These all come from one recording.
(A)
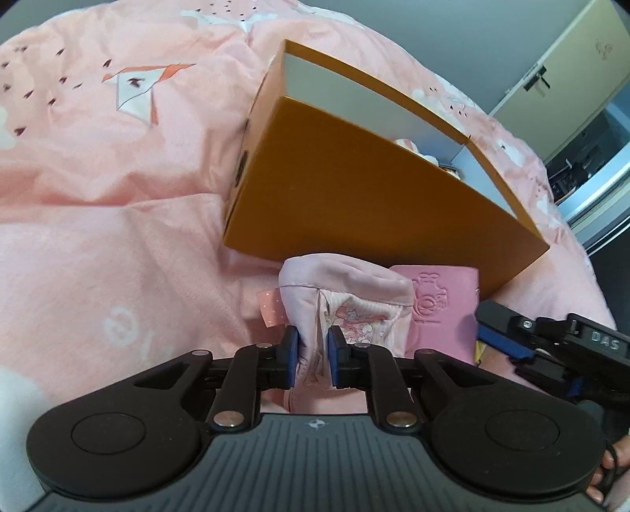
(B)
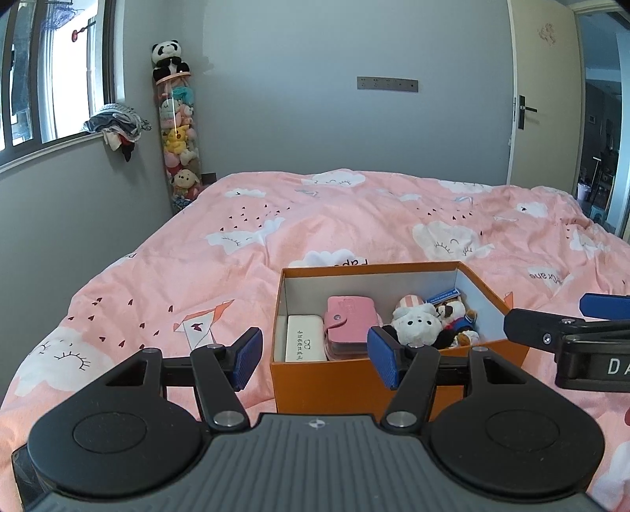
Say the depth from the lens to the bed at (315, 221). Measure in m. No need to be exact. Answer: Roughly 0.65 m.
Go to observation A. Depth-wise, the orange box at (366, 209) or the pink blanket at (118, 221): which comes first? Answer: The pink blanket.
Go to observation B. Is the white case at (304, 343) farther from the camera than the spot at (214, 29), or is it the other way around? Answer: The spot at (214, 29).
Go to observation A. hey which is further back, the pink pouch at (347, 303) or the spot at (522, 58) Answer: The spot at (522, 58).
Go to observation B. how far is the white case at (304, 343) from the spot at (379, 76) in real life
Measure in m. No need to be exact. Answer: Roughly 1.95 m.
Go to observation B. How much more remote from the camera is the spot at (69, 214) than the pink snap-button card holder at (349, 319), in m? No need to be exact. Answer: Roughly 0.67 m.
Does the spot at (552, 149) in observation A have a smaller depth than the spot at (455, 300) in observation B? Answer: No.
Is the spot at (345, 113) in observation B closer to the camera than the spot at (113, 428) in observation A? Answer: No.
